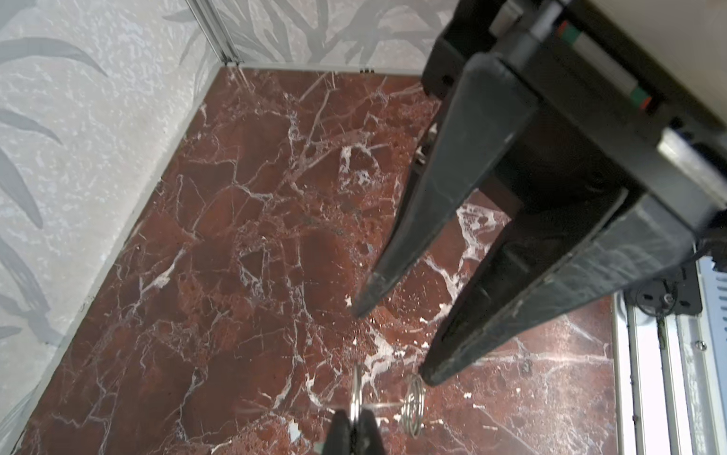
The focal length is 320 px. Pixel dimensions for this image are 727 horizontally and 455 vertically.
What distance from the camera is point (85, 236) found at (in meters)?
0.497

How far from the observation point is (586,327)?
37.0 cm

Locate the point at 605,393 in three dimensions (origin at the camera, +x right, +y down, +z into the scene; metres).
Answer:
(0.259, 0.167, 0.339)

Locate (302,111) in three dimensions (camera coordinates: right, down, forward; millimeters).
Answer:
(-113, -196, 593)

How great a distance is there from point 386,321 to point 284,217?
0.722 feet

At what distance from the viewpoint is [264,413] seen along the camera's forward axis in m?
0.374

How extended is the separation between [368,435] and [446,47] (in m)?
0.123

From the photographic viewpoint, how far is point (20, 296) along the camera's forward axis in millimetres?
423

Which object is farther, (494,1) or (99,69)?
(99,69)

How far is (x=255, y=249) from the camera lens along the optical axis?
1.568 ft

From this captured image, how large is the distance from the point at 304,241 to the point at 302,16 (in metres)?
0.438

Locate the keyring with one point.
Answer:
(355, 389)

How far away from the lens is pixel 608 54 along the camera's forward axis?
0.092 m

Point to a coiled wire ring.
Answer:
(415, 405)

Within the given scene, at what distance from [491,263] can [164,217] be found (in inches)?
21.98

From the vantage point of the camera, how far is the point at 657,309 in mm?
363

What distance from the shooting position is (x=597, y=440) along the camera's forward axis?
0.321m

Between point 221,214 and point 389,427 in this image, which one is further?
point 221,214

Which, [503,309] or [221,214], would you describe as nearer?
[503,309]
